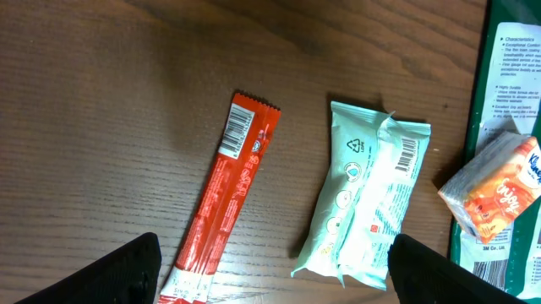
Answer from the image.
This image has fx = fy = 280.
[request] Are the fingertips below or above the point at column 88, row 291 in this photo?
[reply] above
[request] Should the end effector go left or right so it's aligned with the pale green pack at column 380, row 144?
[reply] right
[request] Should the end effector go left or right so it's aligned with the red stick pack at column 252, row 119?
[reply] left
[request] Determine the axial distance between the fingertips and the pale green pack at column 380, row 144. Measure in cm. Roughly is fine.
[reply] 10 cm
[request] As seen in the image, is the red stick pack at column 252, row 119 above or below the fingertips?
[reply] above
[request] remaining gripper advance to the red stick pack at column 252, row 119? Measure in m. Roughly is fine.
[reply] 0.10 m
